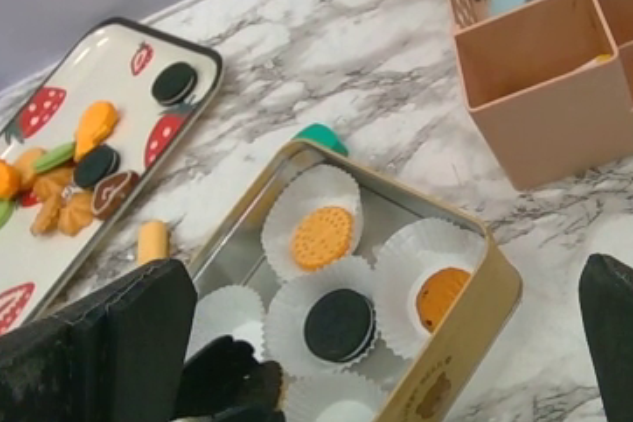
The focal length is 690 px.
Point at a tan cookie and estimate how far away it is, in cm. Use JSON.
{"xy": [322, 233], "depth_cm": 46.3}
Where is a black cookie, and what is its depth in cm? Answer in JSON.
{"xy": [341, 323], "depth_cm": 42.2}
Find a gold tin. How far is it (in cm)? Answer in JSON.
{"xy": [418, 417], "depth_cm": 36.2}
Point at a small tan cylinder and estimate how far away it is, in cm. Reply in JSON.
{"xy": [153, 237], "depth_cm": 53.8}
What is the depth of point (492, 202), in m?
0.44
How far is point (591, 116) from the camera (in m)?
0.39
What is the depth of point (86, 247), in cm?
57.0
